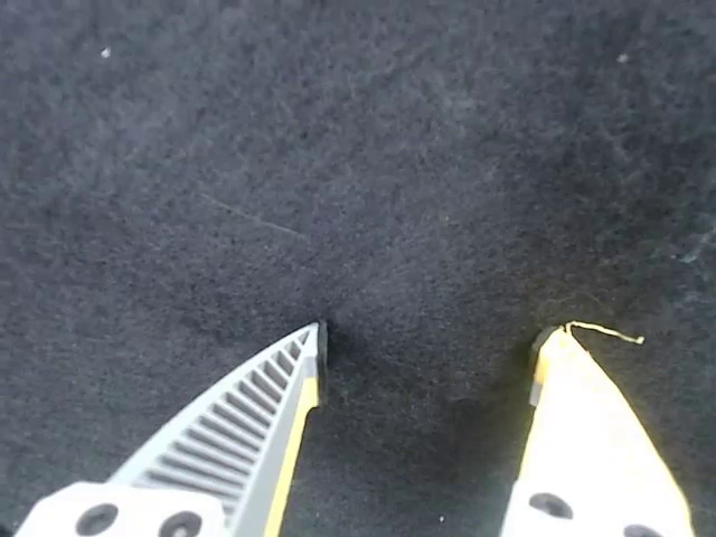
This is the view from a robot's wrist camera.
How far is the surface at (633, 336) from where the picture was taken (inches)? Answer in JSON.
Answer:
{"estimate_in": 5.1}
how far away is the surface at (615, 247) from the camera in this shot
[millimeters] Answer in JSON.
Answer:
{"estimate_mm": 125}
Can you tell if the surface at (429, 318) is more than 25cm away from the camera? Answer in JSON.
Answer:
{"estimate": false}
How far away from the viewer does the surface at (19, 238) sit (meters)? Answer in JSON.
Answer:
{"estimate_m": 0.145}
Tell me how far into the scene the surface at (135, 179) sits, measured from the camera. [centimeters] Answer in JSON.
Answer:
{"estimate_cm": 14.0}
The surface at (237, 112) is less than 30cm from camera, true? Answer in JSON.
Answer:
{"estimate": true}
